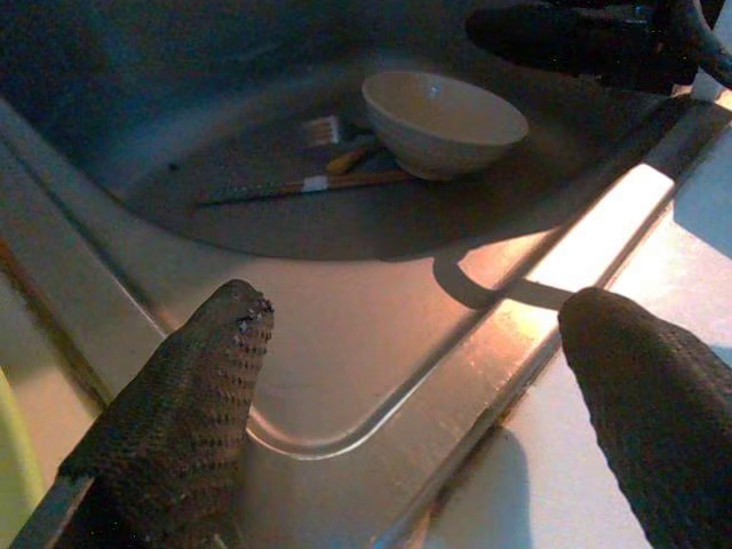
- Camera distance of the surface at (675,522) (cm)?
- 6.4 cm.
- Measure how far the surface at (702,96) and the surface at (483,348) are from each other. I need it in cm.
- 19.5 cm.
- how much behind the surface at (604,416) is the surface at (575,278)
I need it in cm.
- 6.4 cm.
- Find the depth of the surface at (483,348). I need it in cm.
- 12.7 cm.
